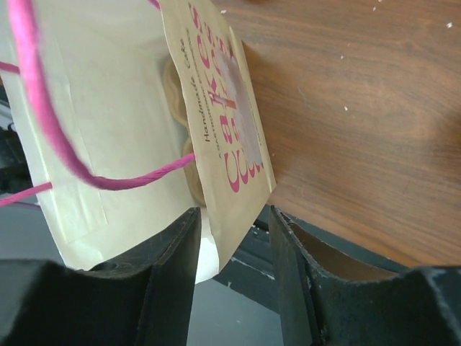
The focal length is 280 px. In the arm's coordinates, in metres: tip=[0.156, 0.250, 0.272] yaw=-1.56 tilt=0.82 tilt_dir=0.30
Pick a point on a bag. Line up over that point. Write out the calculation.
Bag: pixel (120, 120)
Where the gripper would land: (289, 172)
Gap right in the picture ≈ -0.131 m
Gap up in the picture ≈ 0.057 m
Picture right, in the arm's axes = (cos(yaw), sin(yaw)) = (cos(-1.56), sin(-1.56)) = (0.011, -1.000)
Picture up, in the arm's axes = (-sin(yaw), cos(yaw)) = (1.000, 0.011)
Move = gap right * picture right + gap up * picture up = -0.131 * (0.011, -1.000) + 0.057 * (1.000, 0.011) = (0.056, 0.132) m
New position = tip + move = (0.156, 0.250) + (0.056, 0.132) = (0.212, 0.382) m
Distance to move = sqrt(0.056^2 + 0.132^2) = 0.143 m
Lined up before moving (within 0.02 m)? 0.143 >= 0.02, so no
